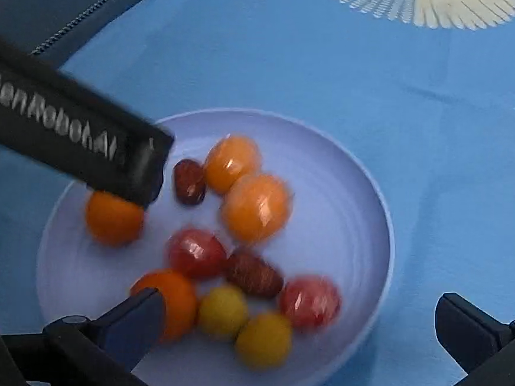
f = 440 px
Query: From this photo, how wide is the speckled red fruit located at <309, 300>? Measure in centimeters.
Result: Around 3.1 centimeters across.
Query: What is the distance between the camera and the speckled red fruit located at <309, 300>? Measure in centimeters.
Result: The speckled red fruit located at <309, 300> sits about 21.0 centimeters away.
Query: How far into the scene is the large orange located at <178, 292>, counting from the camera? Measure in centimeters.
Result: It's 20.9 centimeters away.
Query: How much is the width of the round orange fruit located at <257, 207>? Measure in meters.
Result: Looks like 0.040 meters.
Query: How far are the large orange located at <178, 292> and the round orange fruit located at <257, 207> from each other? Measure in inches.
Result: Around 2.5 inches, point to point.
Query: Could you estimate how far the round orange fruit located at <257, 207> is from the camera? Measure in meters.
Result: The round orange fruit located at <257, 207> sits about 0.238 meters away.
